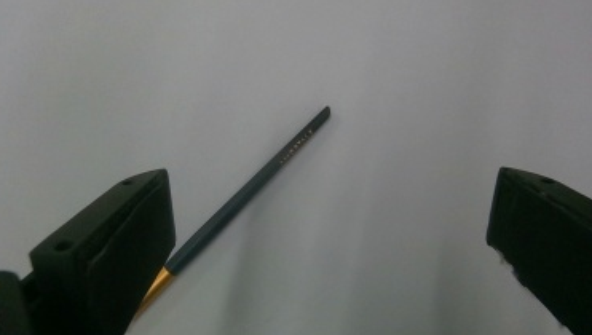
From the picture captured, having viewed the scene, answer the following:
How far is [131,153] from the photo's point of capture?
0.17 metres

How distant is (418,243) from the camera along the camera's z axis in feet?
0.56

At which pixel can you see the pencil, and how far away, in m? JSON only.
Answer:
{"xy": [268, 174], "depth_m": 0.171}

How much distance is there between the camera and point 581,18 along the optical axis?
19.3 cm

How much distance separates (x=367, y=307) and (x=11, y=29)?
0.776 feet

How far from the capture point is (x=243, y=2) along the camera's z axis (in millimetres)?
190

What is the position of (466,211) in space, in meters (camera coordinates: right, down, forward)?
(0.085, 0.022, 0.173)

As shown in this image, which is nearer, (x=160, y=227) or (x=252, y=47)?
(x=160, y=227)

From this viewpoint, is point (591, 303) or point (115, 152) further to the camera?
point (115, 152)

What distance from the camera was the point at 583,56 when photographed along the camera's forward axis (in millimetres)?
189

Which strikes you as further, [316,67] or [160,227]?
[316,67]

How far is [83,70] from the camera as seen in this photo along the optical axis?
181 millimetres

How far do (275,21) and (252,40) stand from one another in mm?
17

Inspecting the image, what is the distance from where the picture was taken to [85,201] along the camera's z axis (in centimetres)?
17.0

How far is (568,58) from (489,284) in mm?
133

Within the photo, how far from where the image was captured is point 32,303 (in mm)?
57

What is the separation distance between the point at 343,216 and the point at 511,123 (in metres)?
0.10

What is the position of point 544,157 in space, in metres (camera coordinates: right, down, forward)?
(0.130, -0.005, 0.179)
